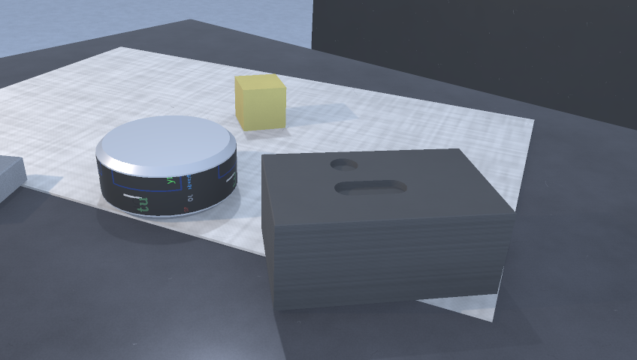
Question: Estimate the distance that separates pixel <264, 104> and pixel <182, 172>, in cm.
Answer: 14.4

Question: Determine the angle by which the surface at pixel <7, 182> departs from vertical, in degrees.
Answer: 0

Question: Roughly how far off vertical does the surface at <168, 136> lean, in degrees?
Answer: 90

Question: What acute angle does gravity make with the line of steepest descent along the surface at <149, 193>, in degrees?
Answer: 0

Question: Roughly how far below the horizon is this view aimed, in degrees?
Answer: 28

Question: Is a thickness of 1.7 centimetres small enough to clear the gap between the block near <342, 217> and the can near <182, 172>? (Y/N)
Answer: Y

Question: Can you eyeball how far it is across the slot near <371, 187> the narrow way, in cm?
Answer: 1.4

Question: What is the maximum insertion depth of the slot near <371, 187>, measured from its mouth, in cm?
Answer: 0.4

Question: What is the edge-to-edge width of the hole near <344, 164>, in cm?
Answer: 1.5

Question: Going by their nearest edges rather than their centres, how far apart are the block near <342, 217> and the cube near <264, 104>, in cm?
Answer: 14.2

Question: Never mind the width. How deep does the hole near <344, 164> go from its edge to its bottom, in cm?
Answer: 0.3

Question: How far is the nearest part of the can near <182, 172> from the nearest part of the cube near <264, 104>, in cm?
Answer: 6.0

